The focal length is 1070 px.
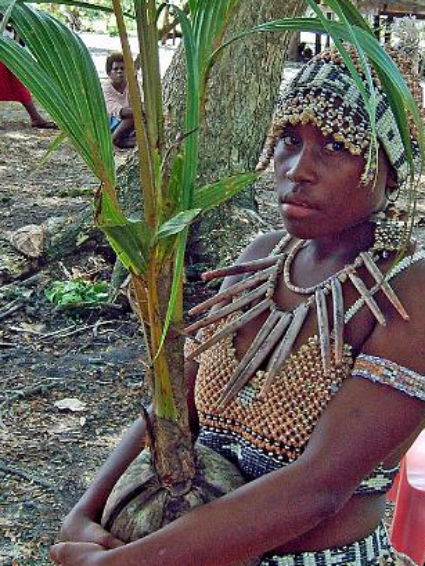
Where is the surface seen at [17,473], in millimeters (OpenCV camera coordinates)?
(-724, 704, 4082)

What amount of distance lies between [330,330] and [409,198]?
0.79ft

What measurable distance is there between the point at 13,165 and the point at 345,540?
8306 mm

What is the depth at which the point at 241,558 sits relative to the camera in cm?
157

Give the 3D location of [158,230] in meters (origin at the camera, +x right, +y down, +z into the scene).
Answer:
(-0.07, -0.07, 1.37)

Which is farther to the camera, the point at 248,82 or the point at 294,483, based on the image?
the point at 248,82

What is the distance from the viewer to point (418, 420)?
1.66 metres

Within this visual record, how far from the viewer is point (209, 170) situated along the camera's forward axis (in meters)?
5.56

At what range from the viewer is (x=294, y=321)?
1734 mm

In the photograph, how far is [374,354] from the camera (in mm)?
1650

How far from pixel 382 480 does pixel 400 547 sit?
1310 mm

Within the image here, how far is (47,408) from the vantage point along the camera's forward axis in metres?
4.66

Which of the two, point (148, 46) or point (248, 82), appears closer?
point (148, 46)

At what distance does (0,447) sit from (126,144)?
3.86m

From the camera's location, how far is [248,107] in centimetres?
554

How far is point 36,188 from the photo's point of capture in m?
8.67

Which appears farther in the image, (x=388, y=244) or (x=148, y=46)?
(x=388, y=244)

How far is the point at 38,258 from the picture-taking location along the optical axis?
6194 mm

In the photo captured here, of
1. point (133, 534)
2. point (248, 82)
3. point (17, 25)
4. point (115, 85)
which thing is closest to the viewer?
point (17, 25)

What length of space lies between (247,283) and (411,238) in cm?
30

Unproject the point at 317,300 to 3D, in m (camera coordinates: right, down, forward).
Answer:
(0.17, 0.03, 1.71)

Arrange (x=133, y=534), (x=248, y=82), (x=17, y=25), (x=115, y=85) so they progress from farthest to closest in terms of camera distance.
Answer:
(x=115, y=85) > (x=248, y=82) > (x=133, y=534) > (x=17, y=25)

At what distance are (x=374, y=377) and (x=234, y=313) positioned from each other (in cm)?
31
